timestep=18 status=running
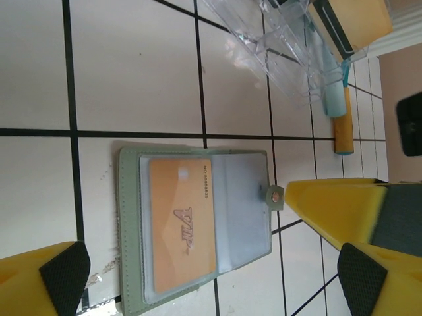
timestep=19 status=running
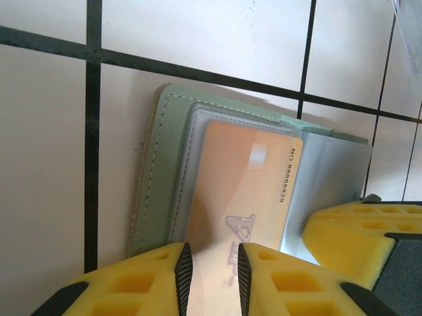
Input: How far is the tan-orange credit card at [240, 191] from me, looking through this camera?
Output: In camera coordinates, the tan-orange credit card at [240, 191] has a depth of 104 mm.
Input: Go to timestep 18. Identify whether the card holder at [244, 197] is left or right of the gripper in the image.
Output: Horizontally, the card holder at [244, 197] is offset from the gripper to the right.
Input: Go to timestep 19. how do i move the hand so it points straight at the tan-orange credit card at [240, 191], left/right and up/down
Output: For the TCP to aim directly at the tan-orange credit card at [240, 191], the required in-plane correction is 11 mm to the right and 15 mm up.
